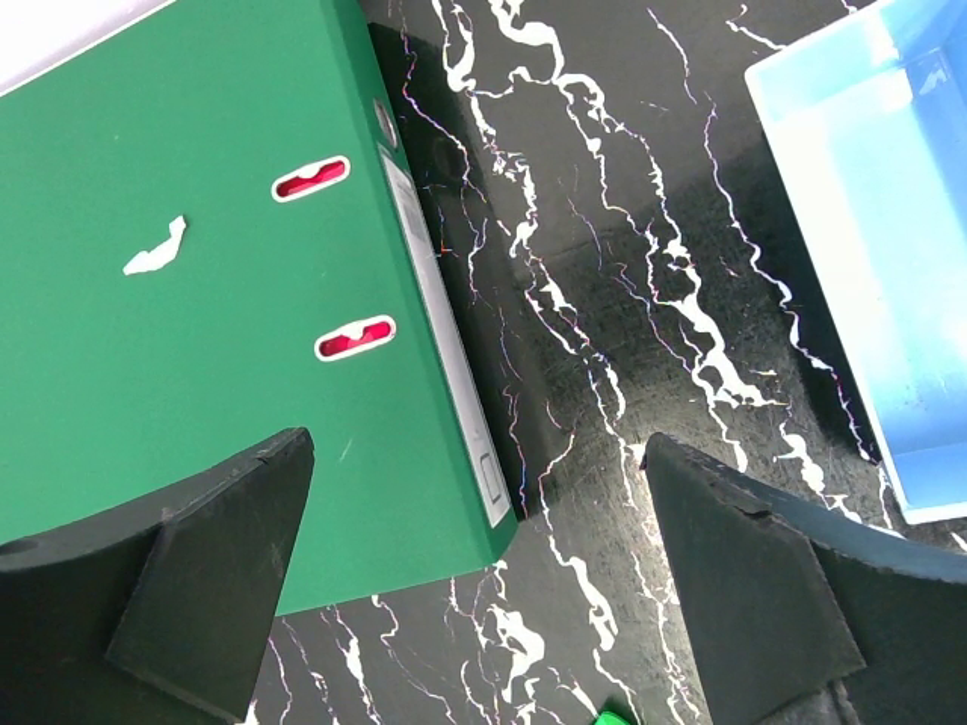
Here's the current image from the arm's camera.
Suppose the image is cut down the middle and the two halves trade places. Would the green binder seen at [213, 290] then sit in the right-hand half?
Answer: Yes.
Would you be wrong to say the green binder seen at [213, 290] is in neither the centre nor the left of the picture?
Answer: Yes.
To spot the outer light blue bin seen at [861, 109] near the end of an edge-to-edge sweep of the photo, should the sweep begin at the right or left edge?
Answer: Left.
